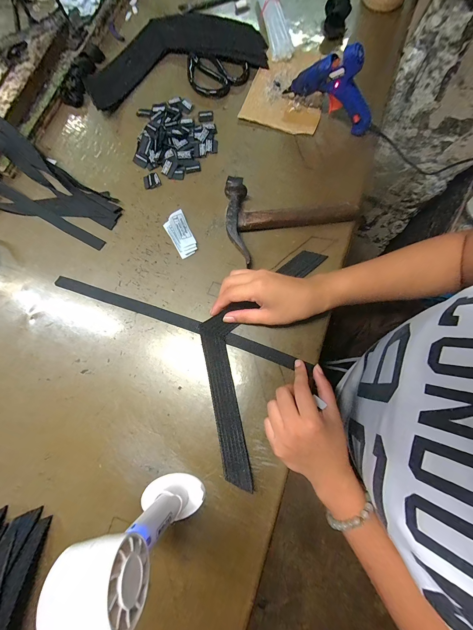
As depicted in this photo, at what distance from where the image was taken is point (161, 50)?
46.9 centimetres

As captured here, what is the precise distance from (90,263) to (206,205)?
19.4 cm

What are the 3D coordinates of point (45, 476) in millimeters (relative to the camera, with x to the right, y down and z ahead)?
(-234, 197, 311)

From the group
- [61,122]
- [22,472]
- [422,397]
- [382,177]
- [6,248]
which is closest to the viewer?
[422,397]

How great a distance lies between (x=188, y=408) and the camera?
12.77 inches

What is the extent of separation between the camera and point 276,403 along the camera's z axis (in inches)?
11.78

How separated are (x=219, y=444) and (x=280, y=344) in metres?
0.15

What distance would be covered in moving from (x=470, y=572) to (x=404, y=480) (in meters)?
0.06

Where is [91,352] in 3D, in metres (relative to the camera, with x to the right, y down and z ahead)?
(-0.196, 0.051, 0.346)

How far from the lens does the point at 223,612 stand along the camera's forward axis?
281 millimetres

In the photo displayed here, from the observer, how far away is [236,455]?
1.004 feet

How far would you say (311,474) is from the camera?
289 millimetres

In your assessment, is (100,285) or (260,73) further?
(260,73)

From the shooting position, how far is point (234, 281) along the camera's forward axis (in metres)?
0.31

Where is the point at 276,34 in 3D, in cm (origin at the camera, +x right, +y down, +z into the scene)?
(6.9, -48.6, 44.1)

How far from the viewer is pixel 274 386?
32.7 centimetres

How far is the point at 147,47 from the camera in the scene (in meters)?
0.47

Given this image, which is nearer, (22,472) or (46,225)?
(22,472)

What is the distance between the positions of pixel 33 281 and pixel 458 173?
0.80 m

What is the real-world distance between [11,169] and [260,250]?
423 mm

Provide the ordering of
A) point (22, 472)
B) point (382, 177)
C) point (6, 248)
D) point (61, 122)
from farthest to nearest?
point (382, 177) → point (61, 122) → point (6, 248) → point (22, 472)

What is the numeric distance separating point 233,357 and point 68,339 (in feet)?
0.75
